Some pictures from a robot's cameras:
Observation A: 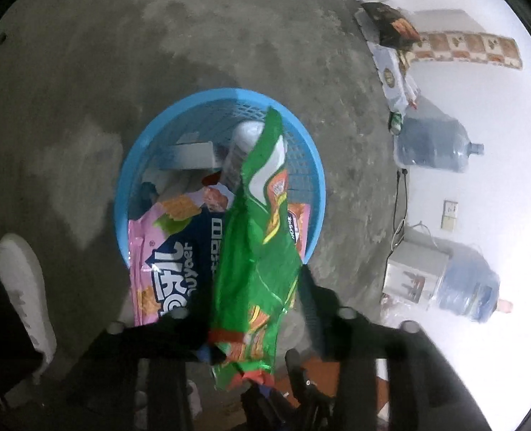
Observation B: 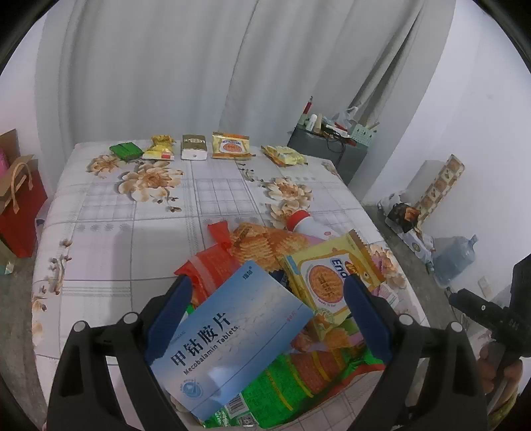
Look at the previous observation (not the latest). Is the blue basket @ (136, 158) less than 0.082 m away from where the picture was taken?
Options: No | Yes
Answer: No
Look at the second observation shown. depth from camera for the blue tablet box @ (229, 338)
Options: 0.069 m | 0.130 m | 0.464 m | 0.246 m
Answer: 0.130 m
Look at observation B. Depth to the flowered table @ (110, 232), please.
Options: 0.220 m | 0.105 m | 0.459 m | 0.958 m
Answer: 0.220 m
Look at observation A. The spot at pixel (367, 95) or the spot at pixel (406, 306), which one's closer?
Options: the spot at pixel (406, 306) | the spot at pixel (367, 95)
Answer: the spot at pixel (367, 95)
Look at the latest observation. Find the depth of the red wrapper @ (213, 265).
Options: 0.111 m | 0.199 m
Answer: 0.199 m
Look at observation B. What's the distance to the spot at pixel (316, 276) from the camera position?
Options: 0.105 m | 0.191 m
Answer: 0.191 m
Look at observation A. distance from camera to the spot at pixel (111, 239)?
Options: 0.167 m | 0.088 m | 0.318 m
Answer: 0.318 m
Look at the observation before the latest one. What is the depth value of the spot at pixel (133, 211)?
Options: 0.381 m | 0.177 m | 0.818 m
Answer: 0.177 m
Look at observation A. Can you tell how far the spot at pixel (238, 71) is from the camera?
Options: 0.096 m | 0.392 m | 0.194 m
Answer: 0.392 m
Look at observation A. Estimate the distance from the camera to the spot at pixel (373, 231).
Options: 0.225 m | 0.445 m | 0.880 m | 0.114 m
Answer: 0.880 m
